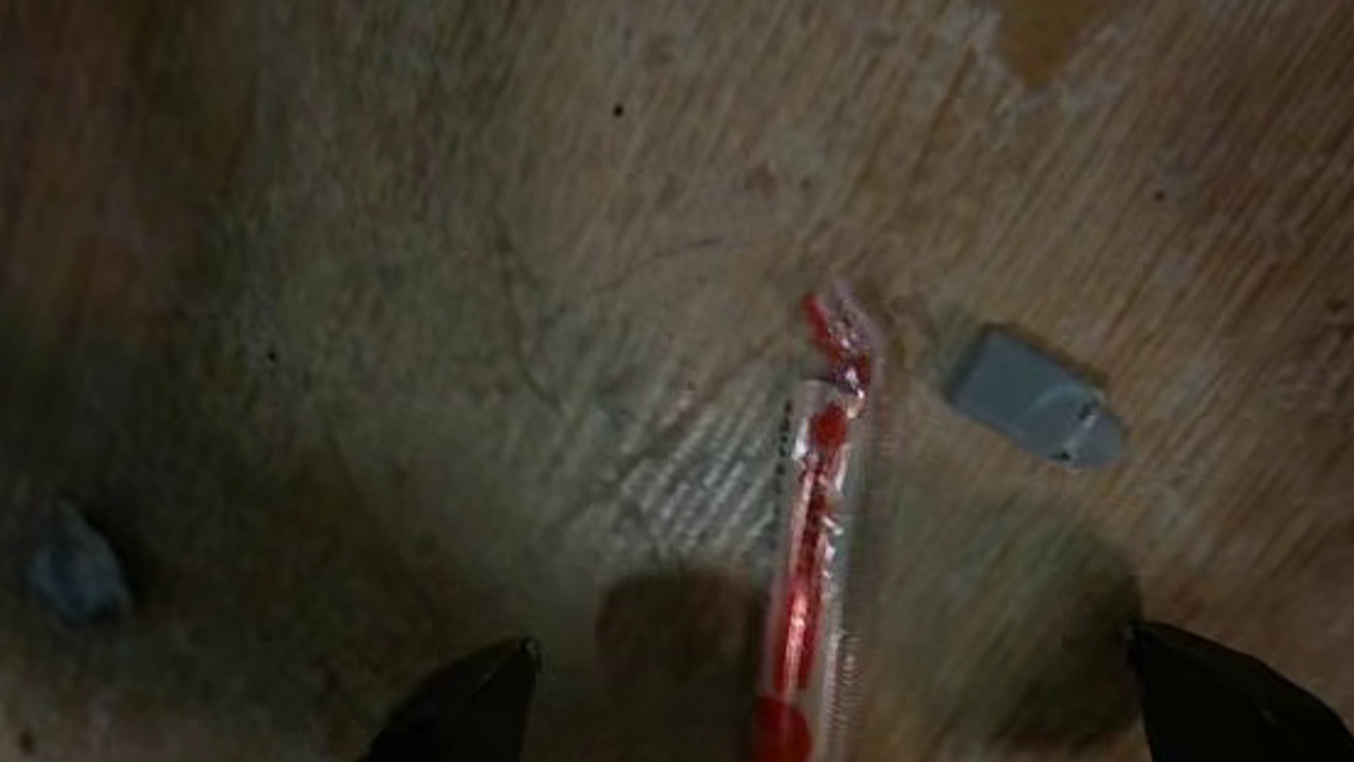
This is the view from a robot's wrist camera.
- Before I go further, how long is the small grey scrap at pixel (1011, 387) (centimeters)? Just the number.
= 1.9
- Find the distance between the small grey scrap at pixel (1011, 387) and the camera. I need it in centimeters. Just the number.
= 10.5
